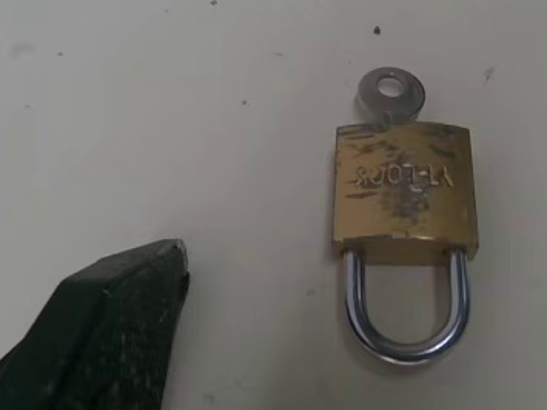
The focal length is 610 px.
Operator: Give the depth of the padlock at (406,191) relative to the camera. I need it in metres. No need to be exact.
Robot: 0.10m from the camera.
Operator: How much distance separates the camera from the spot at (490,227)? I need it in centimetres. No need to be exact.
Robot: It's 11cm away.
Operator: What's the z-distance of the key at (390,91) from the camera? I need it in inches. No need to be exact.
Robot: Roughly 5in from the viewpoint.
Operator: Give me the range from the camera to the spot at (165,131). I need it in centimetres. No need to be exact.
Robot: I'd estimate 12cm.
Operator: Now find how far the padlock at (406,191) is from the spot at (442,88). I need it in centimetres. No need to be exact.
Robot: approx 3cm
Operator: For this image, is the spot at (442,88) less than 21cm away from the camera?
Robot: yes
